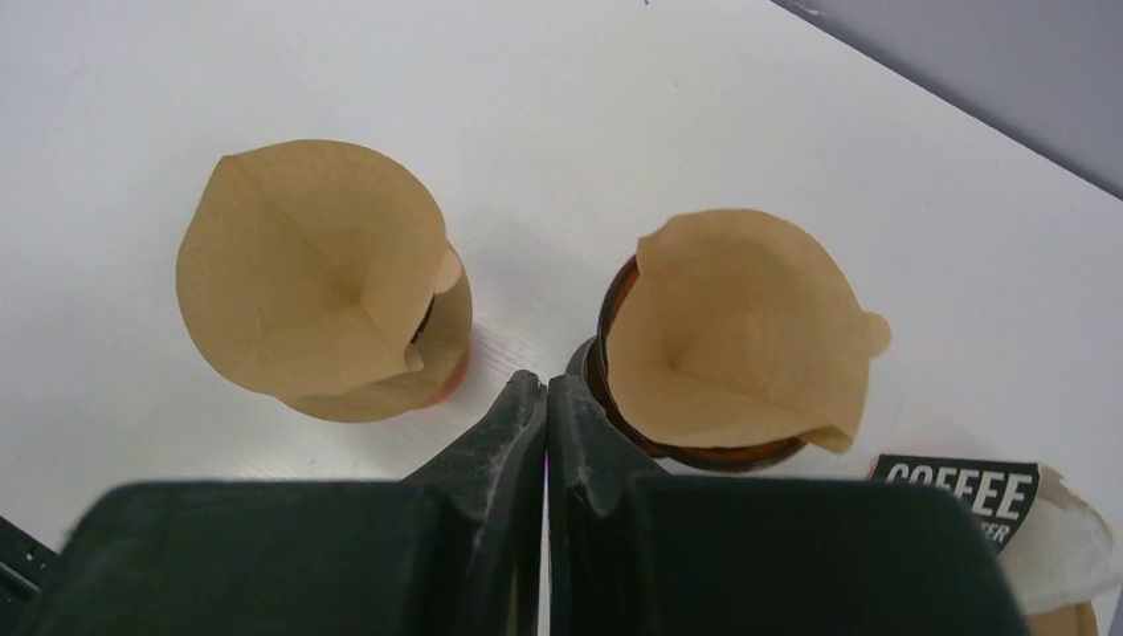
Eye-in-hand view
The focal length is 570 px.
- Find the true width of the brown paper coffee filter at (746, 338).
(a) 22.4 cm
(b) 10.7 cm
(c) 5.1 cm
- (b)
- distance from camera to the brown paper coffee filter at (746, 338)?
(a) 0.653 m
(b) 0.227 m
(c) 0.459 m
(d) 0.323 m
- (b)
